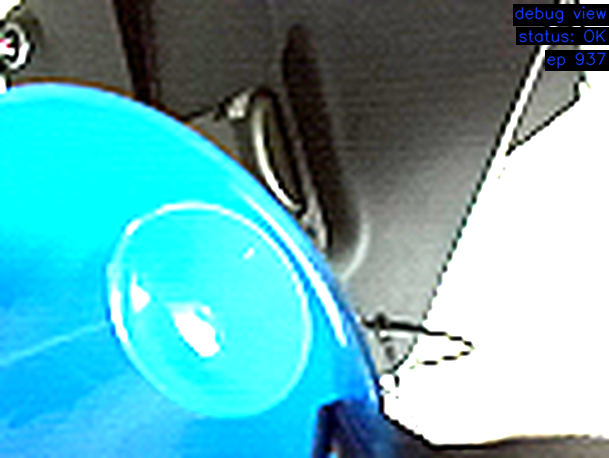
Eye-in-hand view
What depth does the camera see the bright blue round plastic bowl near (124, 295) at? 18.9 cm.
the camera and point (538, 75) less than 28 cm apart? No.
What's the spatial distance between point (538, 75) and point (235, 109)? 24.5 cm.
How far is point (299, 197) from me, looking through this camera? 37.9 cm.
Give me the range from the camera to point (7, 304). 16.9 cm.
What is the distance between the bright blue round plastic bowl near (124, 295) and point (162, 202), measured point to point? 5.1 cm.
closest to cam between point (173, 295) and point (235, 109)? Point (173, 295).
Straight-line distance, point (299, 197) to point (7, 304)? 24.5 cm.
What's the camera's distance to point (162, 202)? 16.7 cm.
